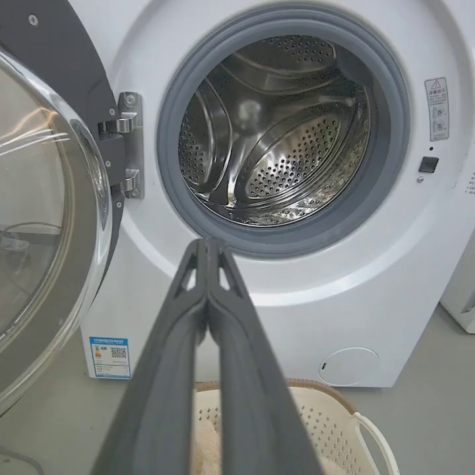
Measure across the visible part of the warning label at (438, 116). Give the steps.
Real size ≈ 7.9 cm
Edges: (435, 78), (441, 139)
Apparent size = √((441 − 435)² + (139 − 78)²) = 61 px
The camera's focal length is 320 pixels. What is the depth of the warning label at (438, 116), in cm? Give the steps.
Distance = focal length × real size / apparent size = 320 × 7.9 / 61 = 41.4 cm
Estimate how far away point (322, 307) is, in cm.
52.9
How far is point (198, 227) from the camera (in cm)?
48.2
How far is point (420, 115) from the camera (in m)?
0.406
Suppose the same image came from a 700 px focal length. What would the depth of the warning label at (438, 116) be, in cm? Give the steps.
Distance = focal length × real size / apparent size = 700 × 7.9 / 61 = 90.7 cm
